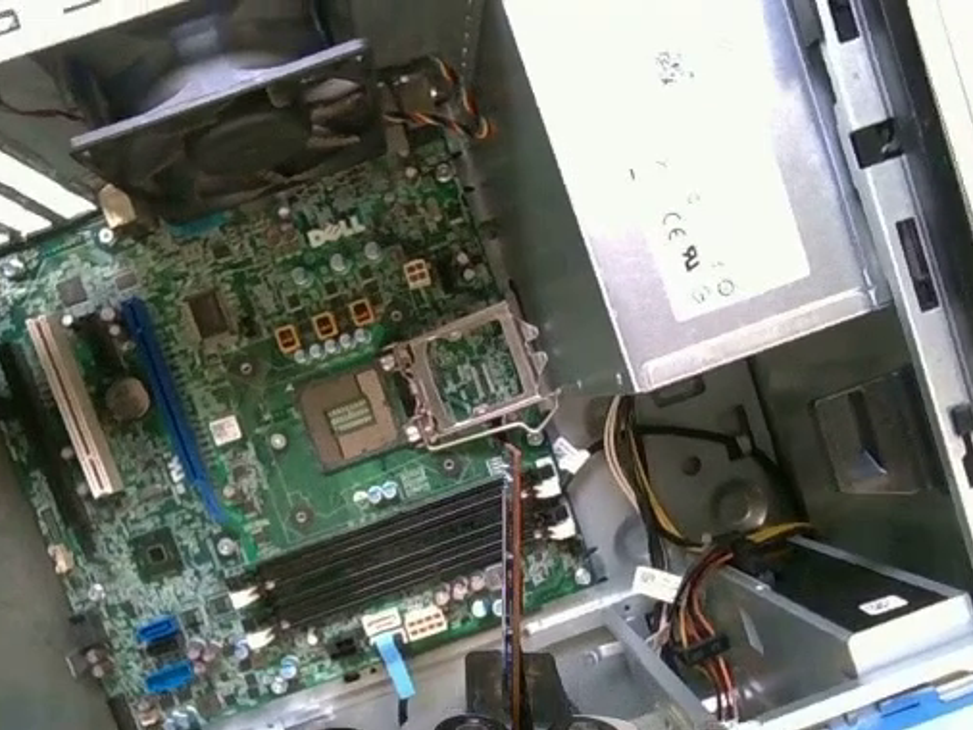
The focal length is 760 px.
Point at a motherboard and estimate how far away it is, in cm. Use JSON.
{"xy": [256, 404], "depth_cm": 36.0}
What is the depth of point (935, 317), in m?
0.22
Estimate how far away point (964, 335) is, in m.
0.21
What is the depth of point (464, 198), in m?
0.36
